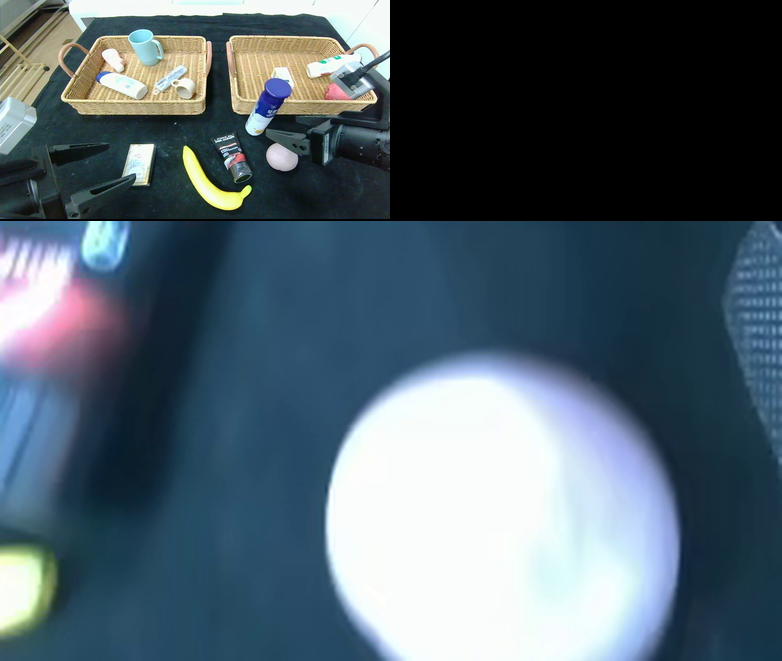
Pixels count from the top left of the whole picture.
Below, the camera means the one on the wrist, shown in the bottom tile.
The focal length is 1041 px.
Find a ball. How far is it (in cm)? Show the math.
Position in the image: (502, 537)
Endpoints: (327, 541), (678, 541)
Size in pixels = 678 - 327 = 351 px
Physical size: about 6.7 cm
Distance from the camera = focal length * physical size / size in pixels = 1041 * 6.7 / 351 = 19.9 cm
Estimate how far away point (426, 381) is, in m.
0.21
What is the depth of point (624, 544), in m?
0.19
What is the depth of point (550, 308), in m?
0.23
